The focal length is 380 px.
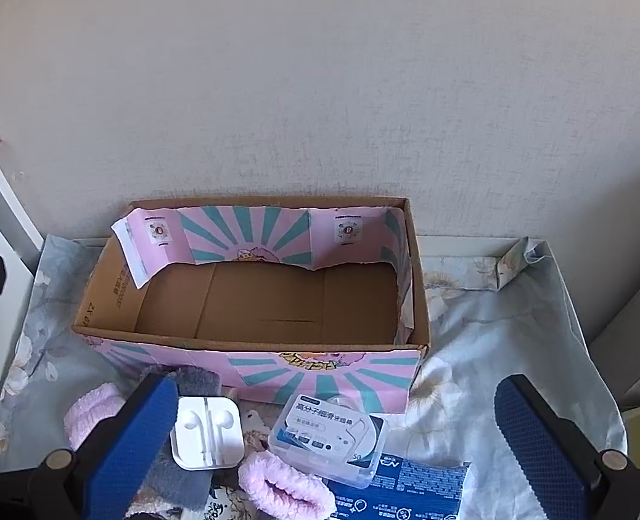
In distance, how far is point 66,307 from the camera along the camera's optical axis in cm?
37.4

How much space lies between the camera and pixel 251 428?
0.30 metres

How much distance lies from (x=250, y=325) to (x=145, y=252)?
5.80 inches

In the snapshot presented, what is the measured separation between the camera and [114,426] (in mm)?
77

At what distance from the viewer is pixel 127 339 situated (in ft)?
0.90

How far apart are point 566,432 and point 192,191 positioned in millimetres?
383

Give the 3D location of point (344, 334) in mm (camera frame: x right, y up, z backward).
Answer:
(25, -76, -381)

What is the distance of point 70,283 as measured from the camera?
0.40 m

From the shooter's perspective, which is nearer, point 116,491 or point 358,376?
point 116,491

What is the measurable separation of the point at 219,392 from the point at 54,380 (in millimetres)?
200

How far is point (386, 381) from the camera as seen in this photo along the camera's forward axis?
28.8 cm

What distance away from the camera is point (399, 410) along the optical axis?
0.32 m

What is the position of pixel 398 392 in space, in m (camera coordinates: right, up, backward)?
(0.065, -0.110, -0.298)

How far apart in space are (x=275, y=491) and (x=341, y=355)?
11.1 centimetres

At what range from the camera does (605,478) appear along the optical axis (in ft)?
0.17

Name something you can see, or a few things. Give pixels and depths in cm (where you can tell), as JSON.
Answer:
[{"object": "pale blue flowered cloth", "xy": [494, 342]}, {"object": "white square earphone case", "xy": [209, 433], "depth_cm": 25.9}, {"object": "blue wrapped pack", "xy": [405, 496]}]

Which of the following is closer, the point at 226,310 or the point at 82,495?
the point at 82,495
